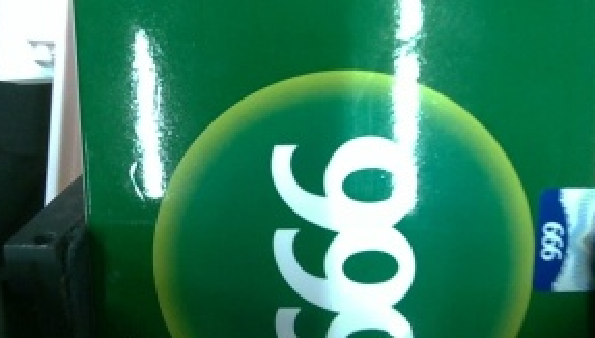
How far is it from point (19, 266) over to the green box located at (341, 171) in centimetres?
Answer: 5 centimetres
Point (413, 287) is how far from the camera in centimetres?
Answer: 7 centimetres
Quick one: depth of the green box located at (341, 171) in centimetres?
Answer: 7 centimetres
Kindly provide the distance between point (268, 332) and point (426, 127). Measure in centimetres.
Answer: 4 centimetres
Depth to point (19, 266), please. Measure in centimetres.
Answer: 6 centimetres
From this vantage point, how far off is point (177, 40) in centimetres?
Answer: 6 centimetres
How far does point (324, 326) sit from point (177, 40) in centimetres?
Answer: 5 centimetres
